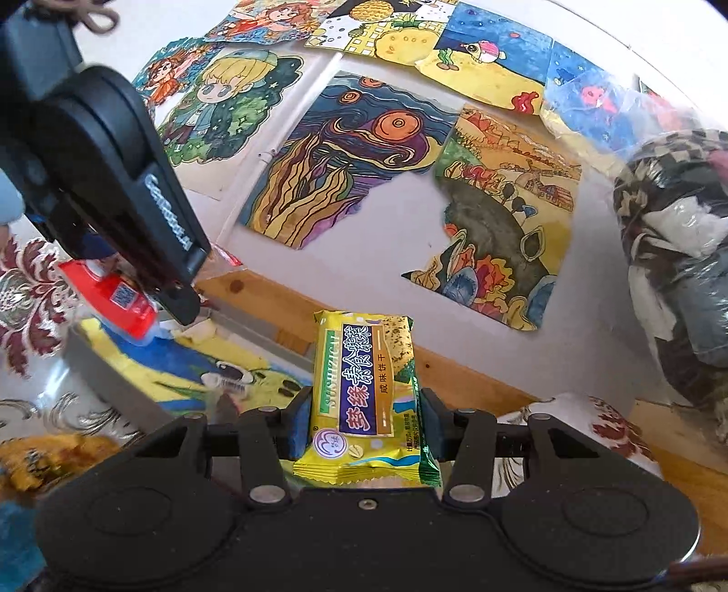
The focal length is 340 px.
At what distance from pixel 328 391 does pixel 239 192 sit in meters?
0.514

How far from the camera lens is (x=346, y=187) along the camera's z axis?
536 millimetres

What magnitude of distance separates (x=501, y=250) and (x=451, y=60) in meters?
0.423

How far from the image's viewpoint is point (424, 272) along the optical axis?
52.4 cm

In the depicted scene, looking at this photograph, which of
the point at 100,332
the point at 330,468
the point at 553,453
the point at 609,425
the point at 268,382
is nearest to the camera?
the point at 553,453

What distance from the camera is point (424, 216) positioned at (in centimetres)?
52.9

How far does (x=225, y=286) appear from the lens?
0.460 metres

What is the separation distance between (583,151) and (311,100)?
0.545m

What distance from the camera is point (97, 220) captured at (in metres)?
0.086

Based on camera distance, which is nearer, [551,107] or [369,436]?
[369,436]

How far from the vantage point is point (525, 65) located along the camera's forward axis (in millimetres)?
542

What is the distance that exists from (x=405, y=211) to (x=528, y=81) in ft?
1.381

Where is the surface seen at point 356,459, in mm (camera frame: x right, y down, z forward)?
(-4, 53, 116)

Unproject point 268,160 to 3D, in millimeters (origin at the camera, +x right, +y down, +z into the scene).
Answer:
(-175, -272, 540)

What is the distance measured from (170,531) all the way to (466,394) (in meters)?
0.436

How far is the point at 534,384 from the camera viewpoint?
505mm

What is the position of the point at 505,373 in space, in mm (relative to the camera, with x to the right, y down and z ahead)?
(220, 93, 509)

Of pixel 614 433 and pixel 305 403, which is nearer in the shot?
pixel 305 403

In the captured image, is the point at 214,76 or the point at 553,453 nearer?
the point at 553,453

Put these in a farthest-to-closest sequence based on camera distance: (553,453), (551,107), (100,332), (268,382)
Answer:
1. (551,107)
2. (268,382)
3. (100,332)
4. (553,453)

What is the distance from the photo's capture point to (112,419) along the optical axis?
0.213 m

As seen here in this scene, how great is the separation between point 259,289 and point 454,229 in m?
0.316

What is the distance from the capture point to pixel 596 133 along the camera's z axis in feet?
1.730
